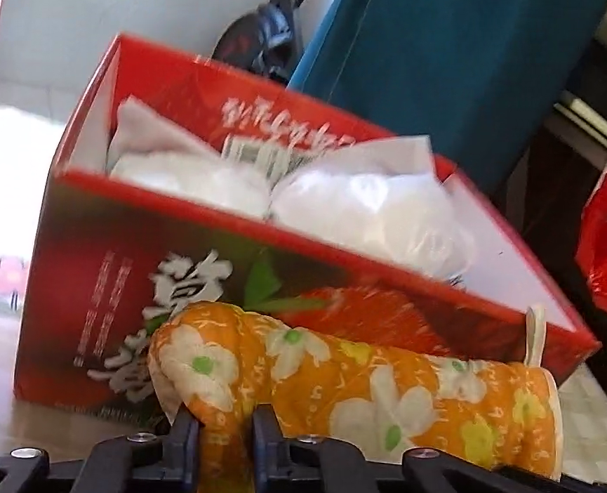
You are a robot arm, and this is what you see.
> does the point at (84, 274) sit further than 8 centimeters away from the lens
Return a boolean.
True
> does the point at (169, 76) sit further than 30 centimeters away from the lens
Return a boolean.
True
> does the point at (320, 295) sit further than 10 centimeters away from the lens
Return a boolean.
True
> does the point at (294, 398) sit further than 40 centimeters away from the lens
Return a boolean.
False
